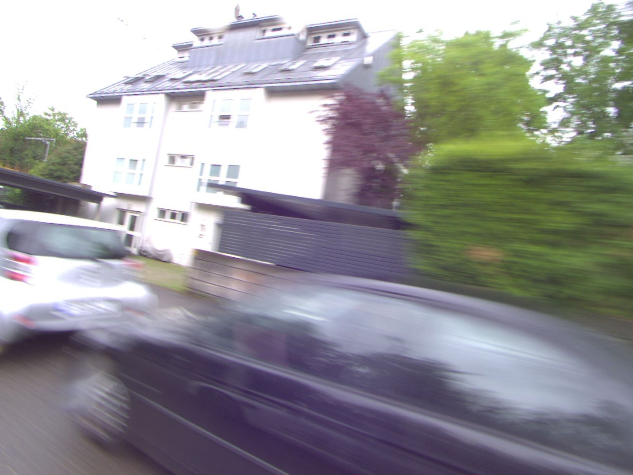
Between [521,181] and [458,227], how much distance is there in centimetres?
102

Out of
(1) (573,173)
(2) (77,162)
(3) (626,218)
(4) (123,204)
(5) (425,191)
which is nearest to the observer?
(3) (626,218)

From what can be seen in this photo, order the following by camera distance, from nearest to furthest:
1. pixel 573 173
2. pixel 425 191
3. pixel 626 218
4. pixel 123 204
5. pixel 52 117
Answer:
pixel 626 218 → pixel 573 173 → pixel 425 191 → pixel 123 204 → pixel 52 117

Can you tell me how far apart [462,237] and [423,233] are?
61cm

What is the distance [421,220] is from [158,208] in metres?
17.0

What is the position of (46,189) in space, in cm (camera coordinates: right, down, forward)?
(-1288, -220, 1856)

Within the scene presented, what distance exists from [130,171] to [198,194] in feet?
16.7

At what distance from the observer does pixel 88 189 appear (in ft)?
74.0

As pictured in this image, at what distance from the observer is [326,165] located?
1446 centimetres

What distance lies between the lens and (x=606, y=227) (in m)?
5.00

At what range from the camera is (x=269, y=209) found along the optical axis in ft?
32.3

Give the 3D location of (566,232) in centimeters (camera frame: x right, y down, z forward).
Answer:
(331, -7, 519)

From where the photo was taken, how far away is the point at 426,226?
610 cm

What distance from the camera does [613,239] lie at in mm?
5900

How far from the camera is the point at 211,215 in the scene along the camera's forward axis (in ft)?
60.0

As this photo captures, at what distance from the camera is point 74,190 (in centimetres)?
1974

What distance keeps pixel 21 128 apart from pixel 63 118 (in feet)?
21.1

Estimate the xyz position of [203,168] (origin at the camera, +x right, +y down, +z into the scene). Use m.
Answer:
(-5.22, -3.09, 18.12)

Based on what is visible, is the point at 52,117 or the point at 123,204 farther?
the point at 52,117

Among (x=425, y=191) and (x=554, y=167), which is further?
(x=425, y=191)

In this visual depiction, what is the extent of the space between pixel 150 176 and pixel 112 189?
8.99ft

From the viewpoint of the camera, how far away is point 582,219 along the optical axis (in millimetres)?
5031
